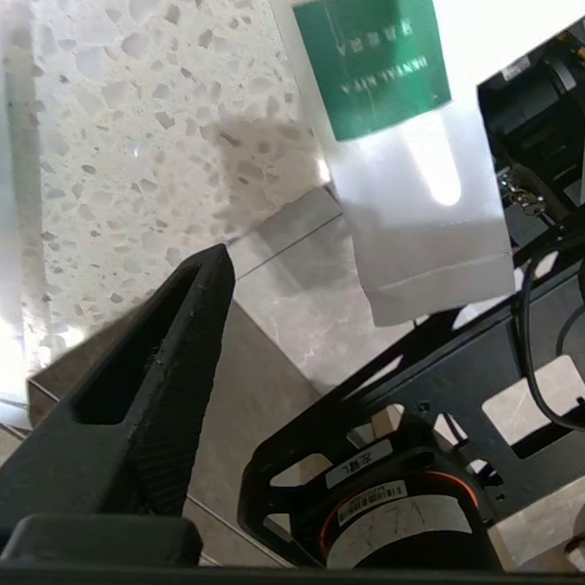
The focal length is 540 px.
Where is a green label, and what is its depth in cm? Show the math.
Location: (369, 30)
Endpoints: (315, 75), (439, 34)
Apparent size = sqrt((439 - 315)**2 + (75 - 34)**2) = 131 px
True size ~ 2.7 cm
Distance from the camera = focal length * true size / apparent size = 540 * 2.7 / 131 = 11.1 cm
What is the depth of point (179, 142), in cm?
12.3
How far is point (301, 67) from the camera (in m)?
0.112
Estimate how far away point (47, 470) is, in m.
0.067
